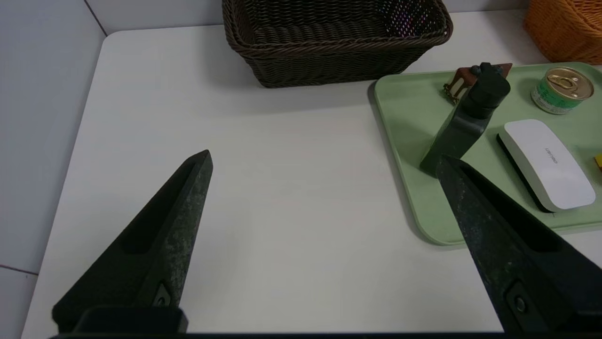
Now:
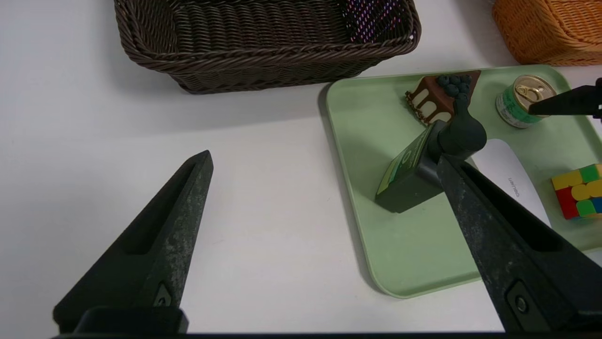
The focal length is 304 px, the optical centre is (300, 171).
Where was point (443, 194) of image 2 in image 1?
[483, 165]
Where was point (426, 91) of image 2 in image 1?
[461, 80]
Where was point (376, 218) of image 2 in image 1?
[421, 181]
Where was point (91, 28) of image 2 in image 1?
[193, 45]
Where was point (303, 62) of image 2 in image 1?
[357, 50]
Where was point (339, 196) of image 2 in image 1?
[387, 163]
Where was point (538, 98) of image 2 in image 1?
[571, 85]
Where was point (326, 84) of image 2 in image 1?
[374, 81]
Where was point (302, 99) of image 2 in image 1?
[354, 92]
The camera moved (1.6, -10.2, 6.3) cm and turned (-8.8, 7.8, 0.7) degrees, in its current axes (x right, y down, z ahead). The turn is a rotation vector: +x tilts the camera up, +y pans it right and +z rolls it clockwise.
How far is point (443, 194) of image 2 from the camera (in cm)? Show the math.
Match in image 1: (483, 165)
Lens distortion: small
Corrected for the turn = (483, 165) rotated by (8.8, -7.8, -0.7) degrees = (432, 118)
Disparity in y = 118 − 194 = -76 px
Pixels from centre = 118 − 171 = -53 px
Depth = (focal length × move down − pixels from centre × move ahead) / disparity = (304 × (-10.2) − (-53) × 6.3) / (-76) = (-3100.8 − (-333.9)) / (-76) = -2766.9 / (-76) = 36.4 cm
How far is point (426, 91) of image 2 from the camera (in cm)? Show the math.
Match in image 1: (461, 80)
Lens distortion: small
Corrected for the turn = (461, 80) rotated by (8.8, -7.8, -0.7) degrees = (417, 32)
Disparity in y = 32 − 91 = -59 px
Pixels from centre = 32 − 171 = -139 px
Depth = (focal length × move down − pixels from centre × move ahead) / disparity = (304 × (-10.2) − (-139) × 6.3) / (-59) = (-3100.8 − (-875.7)) / (-59) = -2225.1 / (-59) = 37.7 cm
